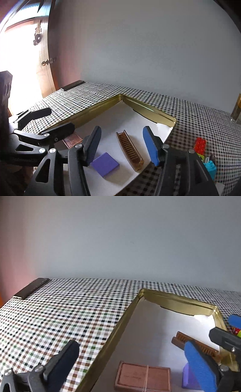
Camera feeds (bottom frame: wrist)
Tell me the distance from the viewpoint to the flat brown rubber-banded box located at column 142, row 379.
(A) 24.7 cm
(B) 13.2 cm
(B)
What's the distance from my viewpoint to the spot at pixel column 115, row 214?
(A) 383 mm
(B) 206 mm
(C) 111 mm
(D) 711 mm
(A)
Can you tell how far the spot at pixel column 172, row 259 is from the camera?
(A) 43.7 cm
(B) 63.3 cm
(A)
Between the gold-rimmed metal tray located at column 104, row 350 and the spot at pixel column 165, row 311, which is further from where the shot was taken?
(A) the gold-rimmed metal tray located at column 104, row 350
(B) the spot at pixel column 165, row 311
(B)
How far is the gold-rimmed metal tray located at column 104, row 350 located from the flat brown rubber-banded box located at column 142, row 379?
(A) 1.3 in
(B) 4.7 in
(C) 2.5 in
(C)
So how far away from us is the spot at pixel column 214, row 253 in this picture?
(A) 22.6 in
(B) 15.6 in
(B)
